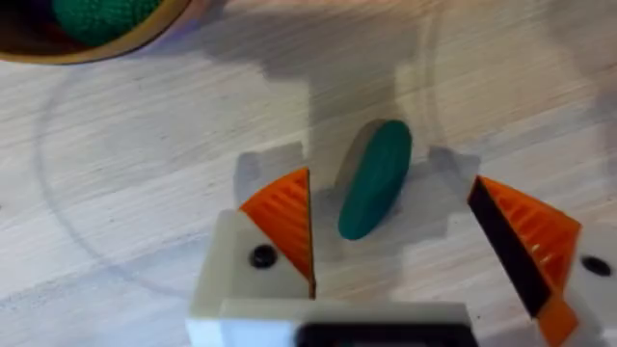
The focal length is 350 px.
Tell me the width of the dark green vegetable in the real world. I need it in m.

0.031 m

Would you say the tan bucket or the dark green vegetable is farther from the camera?

The dark green vegetable

Work out how long the dark green vegetable is. I need it in m.

0.088 m

